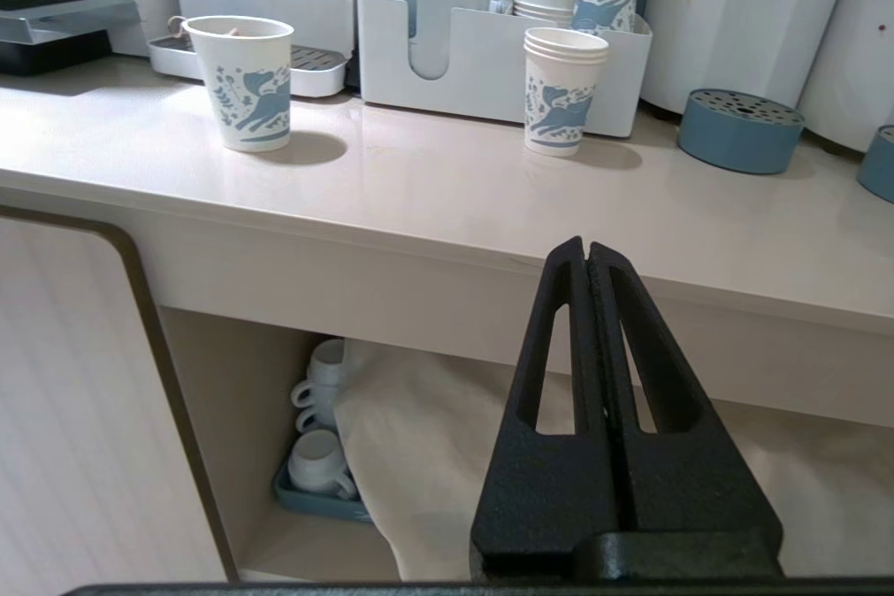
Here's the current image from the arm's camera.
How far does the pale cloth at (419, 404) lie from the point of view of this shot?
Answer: about 68.8 cm
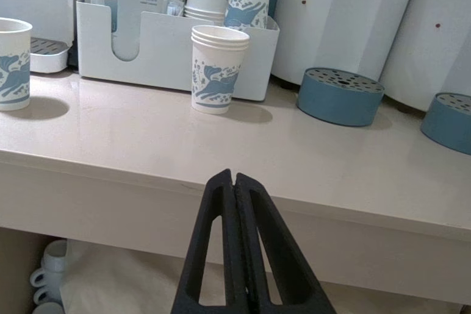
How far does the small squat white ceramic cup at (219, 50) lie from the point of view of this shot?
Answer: about 48.9 cm
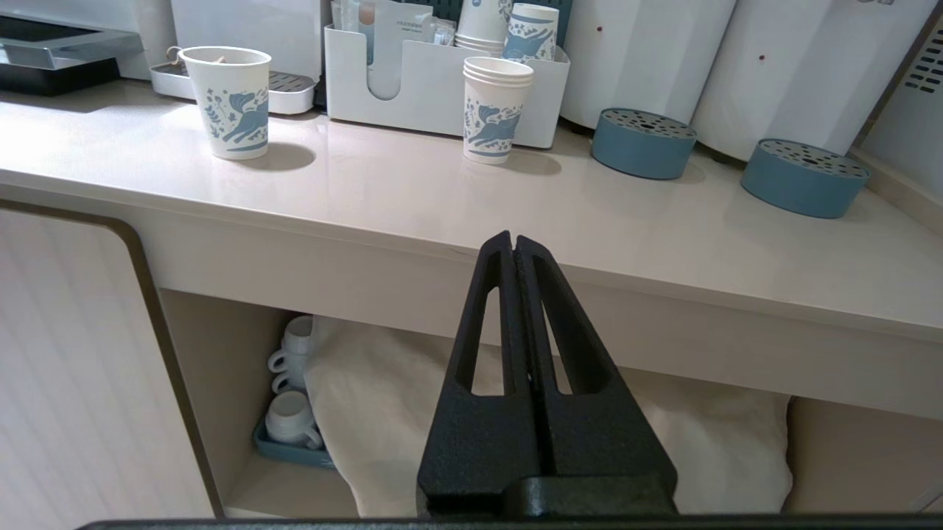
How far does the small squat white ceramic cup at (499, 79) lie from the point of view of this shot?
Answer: about 48.4 cm
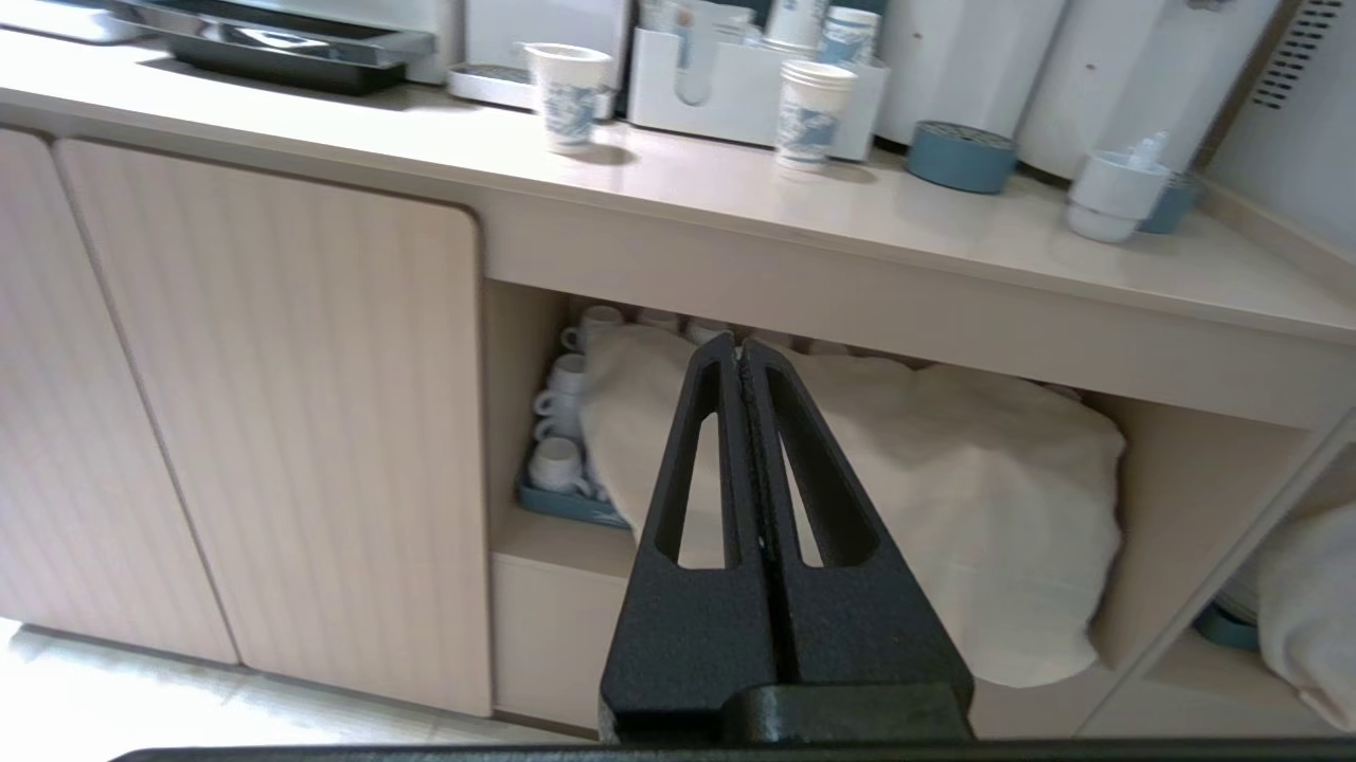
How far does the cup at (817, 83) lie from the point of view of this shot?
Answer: about 70.1 cm
